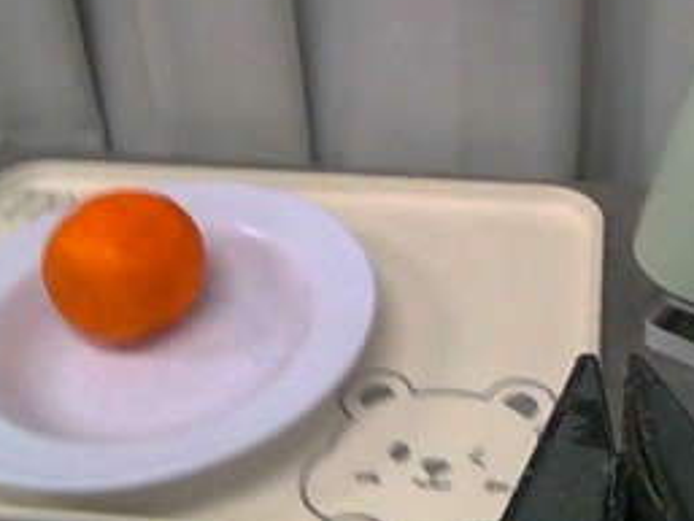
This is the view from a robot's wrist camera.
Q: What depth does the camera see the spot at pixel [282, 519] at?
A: 47.5 centimeters
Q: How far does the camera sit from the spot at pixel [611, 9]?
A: 62.7 centimeters
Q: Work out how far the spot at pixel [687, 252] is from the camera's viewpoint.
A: 46.6 centimeters
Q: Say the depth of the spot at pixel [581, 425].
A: 8.9 centimeters
